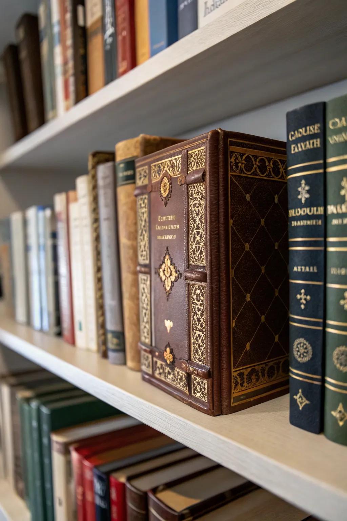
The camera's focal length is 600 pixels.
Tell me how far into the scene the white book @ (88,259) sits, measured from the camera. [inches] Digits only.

28.4

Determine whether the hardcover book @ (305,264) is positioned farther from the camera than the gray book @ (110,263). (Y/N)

N

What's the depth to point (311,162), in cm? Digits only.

44.2

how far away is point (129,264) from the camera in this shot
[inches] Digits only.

24.6

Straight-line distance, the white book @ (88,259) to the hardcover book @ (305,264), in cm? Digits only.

33.7

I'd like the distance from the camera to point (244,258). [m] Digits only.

0.496

